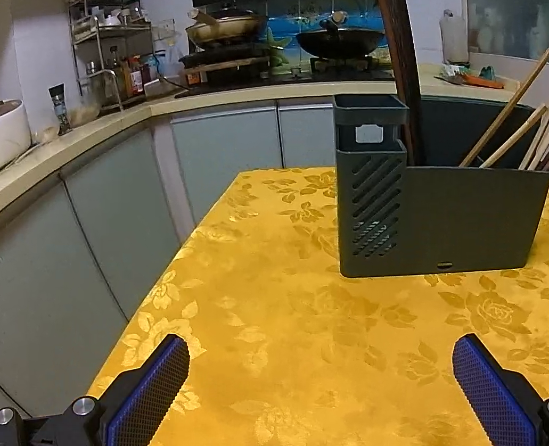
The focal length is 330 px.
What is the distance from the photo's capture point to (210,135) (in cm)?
103.5

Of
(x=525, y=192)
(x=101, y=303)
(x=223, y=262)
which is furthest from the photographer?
(x=101, y=303)

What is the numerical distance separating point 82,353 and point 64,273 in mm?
207

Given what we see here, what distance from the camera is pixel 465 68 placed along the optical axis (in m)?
1.102

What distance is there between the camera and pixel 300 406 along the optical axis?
200mm

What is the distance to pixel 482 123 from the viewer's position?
0.252 meters

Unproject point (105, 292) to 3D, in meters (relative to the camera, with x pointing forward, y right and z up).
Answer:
(0.815, -0.477, -0.181)

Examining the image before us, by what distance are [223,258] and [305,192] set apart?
0.181 meters

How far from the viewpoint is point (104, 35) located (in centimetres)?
107.5

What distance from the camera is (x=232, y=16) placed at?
1.022 metres

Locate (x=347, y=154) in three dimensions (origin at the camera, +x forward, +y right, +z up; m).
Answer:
(0.250, 0.057, 0.054)

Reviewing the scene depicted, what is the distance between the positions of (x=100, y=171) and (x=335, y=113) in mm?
778

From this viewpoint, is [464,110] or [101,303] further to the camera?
[101,303]

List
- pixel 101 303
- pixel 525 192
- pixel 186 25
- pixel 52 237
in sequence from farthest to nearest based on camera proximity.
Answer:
pixel 186 25, pixel 101 303, pixel 52 237, pixel 525 192

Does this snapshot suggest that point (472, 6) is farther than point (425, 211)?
Yes

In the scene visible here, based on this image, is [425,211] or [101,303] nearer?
[425,211]

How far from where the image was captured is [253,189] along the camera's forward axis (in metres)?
0.529

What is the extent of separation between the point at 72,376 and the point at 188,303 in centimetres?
60.6

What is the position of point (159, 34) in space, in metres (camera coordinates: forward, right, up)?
(1.376, -0.598, 0.936)

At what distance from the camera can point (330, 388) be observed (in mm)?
209

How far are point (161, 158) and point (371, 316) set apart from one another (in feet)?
3.371

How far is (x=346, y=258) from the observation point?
0.304 m

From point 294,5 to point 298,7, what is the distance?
0.023m
